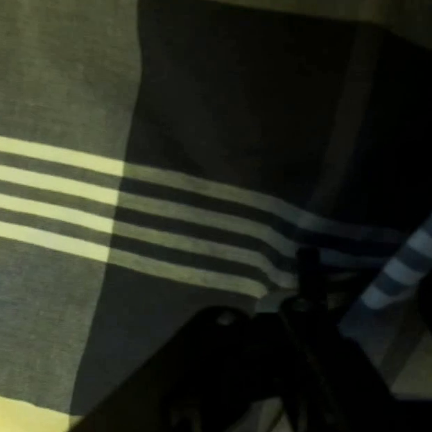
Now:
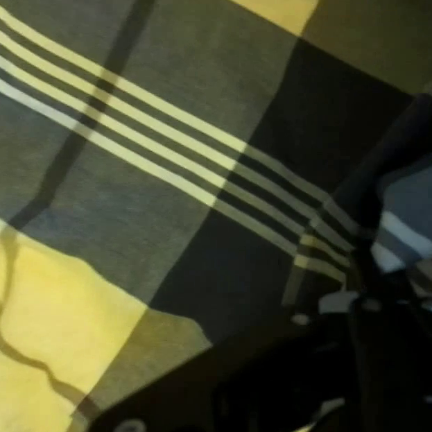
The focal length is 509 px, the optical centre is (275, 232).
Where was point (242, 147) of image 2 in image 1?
[120, 168]
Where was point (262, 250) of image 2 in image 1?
[194, 300]
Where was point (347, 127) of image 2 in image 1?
[253, 93]
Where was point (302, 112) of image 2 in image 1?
[184, 92]
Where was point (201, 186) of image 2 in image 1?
[85, 237]
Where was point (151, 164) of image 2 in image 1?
[12, 228]
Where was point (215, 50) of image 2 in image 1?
[33, 42]
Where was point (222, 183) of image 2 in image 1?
[111, 225]
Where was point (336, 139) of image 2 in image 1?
[243, 116]
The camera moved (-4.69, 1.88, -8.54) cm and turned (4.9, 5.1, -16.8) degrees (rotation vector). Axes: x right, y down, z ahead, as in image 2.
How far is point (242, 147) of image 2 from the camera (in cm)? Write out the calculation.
In image 1: (120, 168)
Lens distortion: small
Without the rotation = (120, 168) rotated by (-4.9, -5.1, 16.8) degrees = (91, 161)
Parallax in x = 91 − 242 = -151 px
Pixels from centre = 91 − 275 = -184 px
Depth = (focal length × move right − pixels from centre × move ahead) ÷ parallax = (509 × (-4.69) − (-184) × (-8.54)) ÷ (-151) = (-2387.21 − 1571.36) ÷ (-151) = -3958.57 ÷ (-151) = 26.2 cm
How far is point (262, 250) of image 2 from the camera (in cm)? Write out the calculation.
In image 1: (194, 300)
Lens distortion: small
Without the rotation = (194, 300) rotated by (-4.9, -5.1, 16.8) degrees = (123, 312)
Parallax in x = 123 − 262 = -139 px
Pixels from centre = 123 − 275 = -152 px
Depth = (focal length × move right − pixels from centre × move ahead) ÷ parallax = (509 × (-4.69) − (-152) × (-8.54)) ÷ (-139) = (-2387.21 − 1298.08) ÷ (-139) = -3685.29 ÷ (-139) = 26.5 cm
